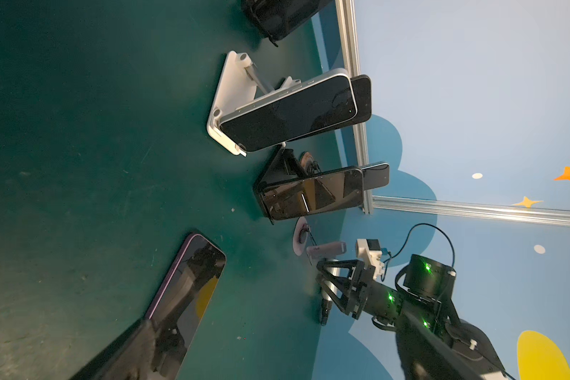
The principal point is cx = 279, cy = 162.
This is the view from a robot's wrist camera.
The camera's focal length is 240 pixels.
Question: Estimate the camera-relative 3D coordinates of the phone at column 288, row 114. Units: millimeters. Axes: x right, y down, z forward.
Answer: 15, -73, 260

